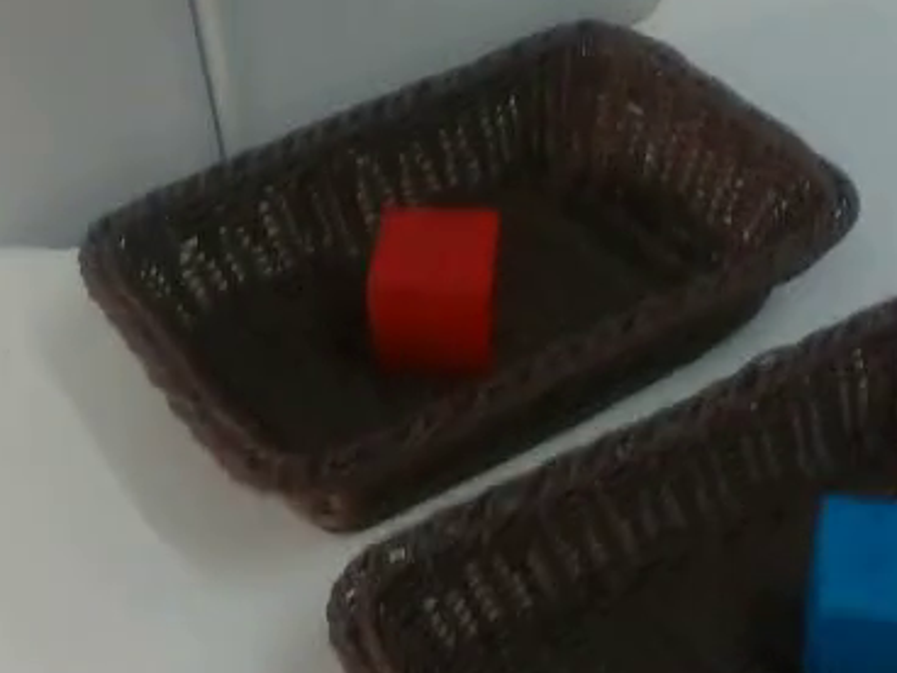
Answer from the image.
Operator: Looking at the picture, what's the actual width of the red cube at (432, 288) (cm)?
Robot: 5.1 centimetres
Operator: Of the blue cube at (890, 598) and the red cube at (432, 288), which is a longer way from the camera?
Robot: The red cube
